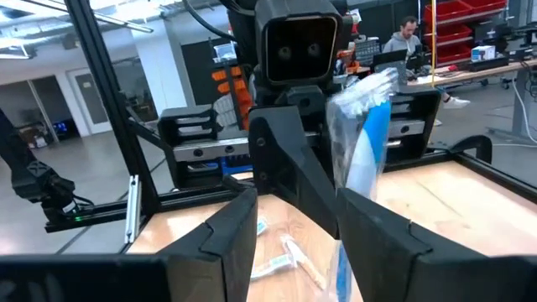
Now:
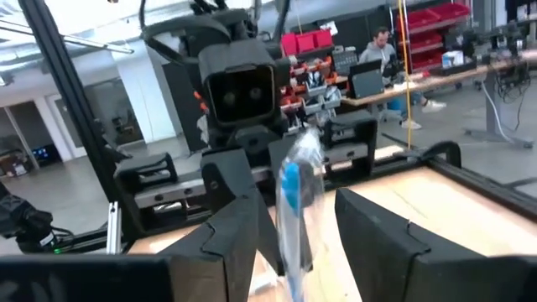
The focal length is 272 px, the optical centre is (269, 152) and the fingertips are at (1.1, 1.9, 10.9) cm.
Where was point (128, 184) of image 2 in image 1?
[168, 134]
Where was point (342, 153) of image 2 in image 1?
[396, 127]
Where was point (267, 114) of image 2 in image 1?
[320, 77]
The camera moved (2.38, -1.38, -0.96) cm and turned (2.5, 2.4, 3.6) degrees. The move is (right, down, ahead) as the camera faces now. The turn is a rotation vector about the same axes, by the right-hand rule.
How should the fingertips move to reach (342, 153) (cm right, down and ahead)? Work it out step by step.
Same point in image 1: (396, 127)
Lens distortion: small
Corrected for the turn = (396, 127) rotated by (-2.5, -2.4, -3.6) degrees = (381, 132)
Parallax in x = 381 - 342 = 39 px
Pixels from centre = 381 - 269 = 112 px
Depth = (focal length * move right - pixels from centre * move ahead) / parallax = (272 * 2.38 - 112 * (-0.96)) / 39 = (647.36 - (-107.52)) / 39 = 754.88 / 39 = 19.4 cm
Right of the camera = (x - centre x) * depth / focal length = (342 - 269) * 19.4 / 272 = 5.2 cm
Down from the camera = (y - centre y) * depth / focal length = (153 - 152) * 19.4 / 272 = 0.1 cm
Offset = (right, down, depth) - fingertips = (5.2, 0.1, 19.4) - (1.1, 1.9, 10.9) = (4.1, -1.8, 8.5) cm
Between the fingers? no
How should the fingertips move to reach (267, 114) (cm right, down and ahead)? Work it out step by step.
Same point in image 1: (320, 77)
Lens distortion: small
Corrected for the turn = (320, 77) rotated by (-2.5, -2.4, -3.6) degrees = (303, 87)
Parallax in x = 303 - 267 = 36 px
Pixels from centre = 303 - 269 = 34 px
Depth = (focal length * move right - pixels from centre * move ahead) / parallax = (272 * 2.38 - 34 * (-0.96)) / 36 = (647.36 - (-32.64)) / 36 = 680 / 36 = 18.9 cm
Right of the camera = (x - centre x) * depth / focal length = (267 - 269) * 18.9 / 272 = -0.1 cm
Down from the camera = (y - centre y) * depth / focal length = (114 - 152) * 18.9 / 272 = -2.6 cm
Offset = (right, down, depth) - fingertips = (-0.1, -2.6, 18.9) - (1.1, 1.9, 10.9) = (-1.2, -4.5, 8.0) cm
Between the fingers? no
